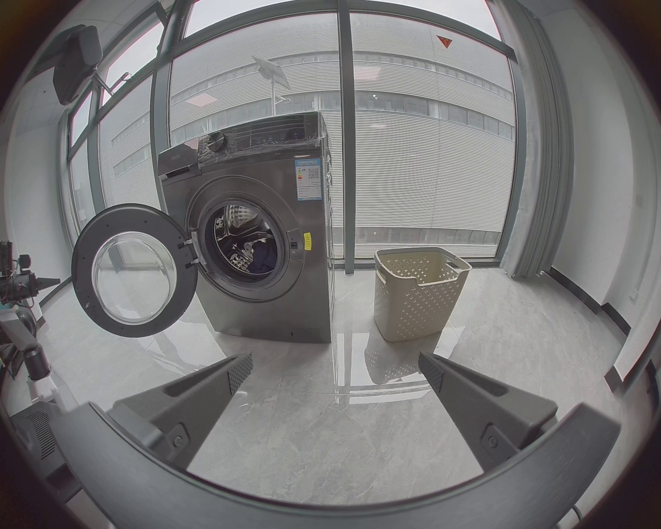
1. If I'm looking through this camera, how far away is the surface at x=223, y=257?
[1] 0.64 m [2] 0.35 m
[1]
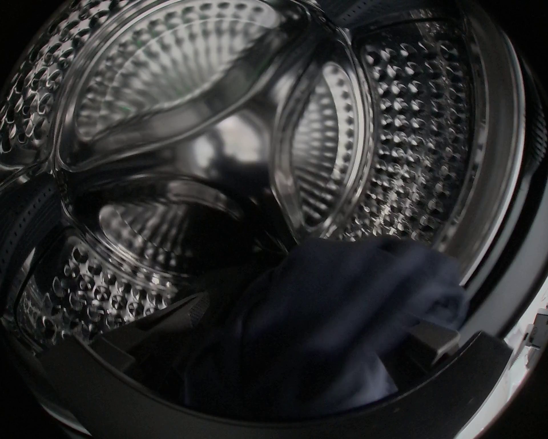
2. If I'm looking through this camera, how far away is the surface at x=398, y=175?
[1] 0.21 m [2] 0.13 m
[1]
